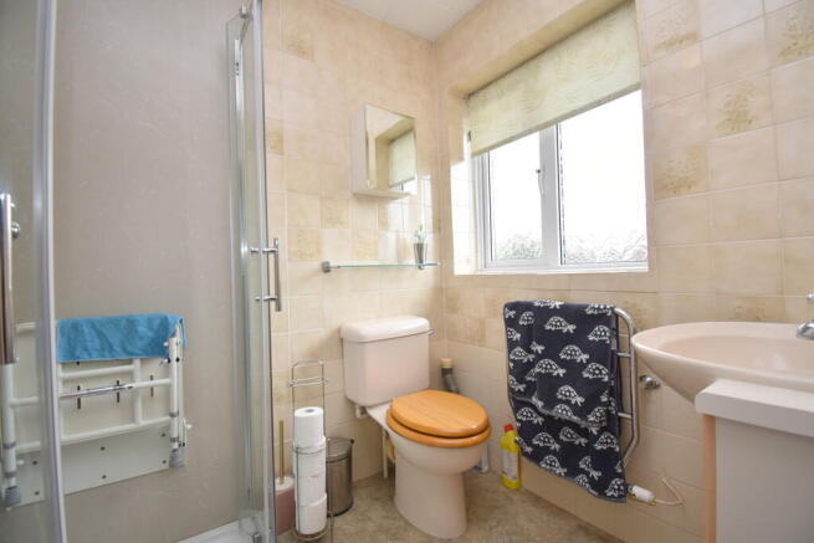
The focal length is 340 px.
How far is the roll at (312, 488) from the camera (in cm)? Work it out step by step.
Edges: (307, 474), (307, 504)
True size ≈ 11.6 cm
Apparent size = 504 − 474 = 30 px
Distance = focal length × true size / apparent size = 340 × 11.6 / 30 = 131.5 cm
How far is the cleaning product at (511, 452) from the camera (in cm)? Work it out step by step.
Edges: (508, 423), (511, 489)
True size ≈ 29.6 cm
Apparent size = √((511 − 508)² + (489 − 423)²) = 66 px
Distance = focal length × true size / apparent size = 340 × 29.6 / 66 = 152.5 cm
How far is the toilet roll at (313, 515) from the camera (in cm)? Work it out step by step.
Edges: (325, 493), (299, 534)
True size ≈ 18.8 cm
Apparent size = √((325 − 299)² + (534 − 493)²) = 49 px
Distance = focal length × true size / apparent size = 340 × 18.8 / 49 = 130.4 cm
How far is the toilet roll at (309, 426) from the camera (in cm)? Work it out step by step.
Edges: (308, 406), (308, 447)
True size ≈ 15.9 cm
Apparent size = 447 − 406 = 41 px
Distance = focal length × true size / apparent size = 340 × 15.9 / 41 = 131.9 cm
